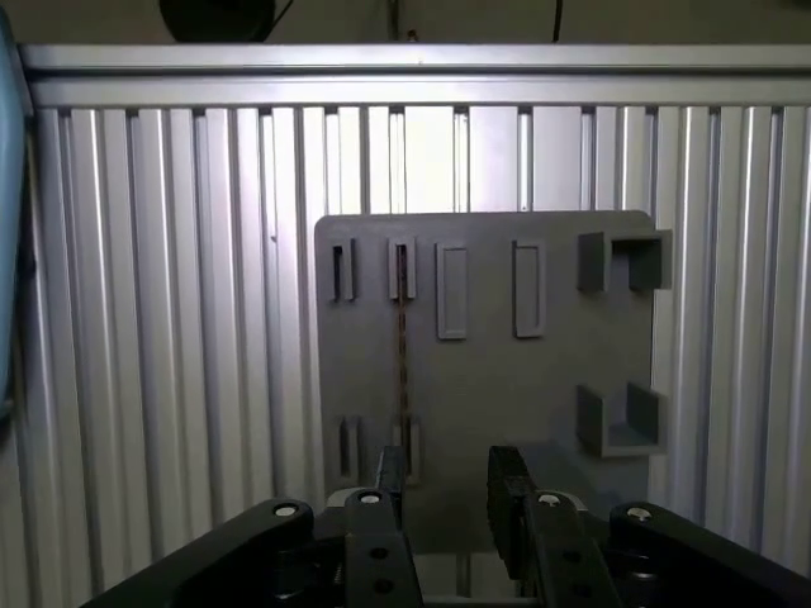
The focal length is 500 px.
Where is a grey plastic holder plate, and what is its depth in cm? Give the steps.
Pixel: (530, 304)
Endpoints: (321, 385), (649, 378)
Apparent size = sqrt((649 - 321)^2 + (385 - 378)^2) = 328 px
Physical size ≈ 20.6 cm
Depth = focal length * physical size / apparent size = 500 * 20.6 / 328 = 31.4 cm
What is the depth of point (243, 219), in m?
0.306
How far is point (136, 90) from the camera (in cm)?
29.6
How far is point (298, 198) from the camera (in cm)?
30.5
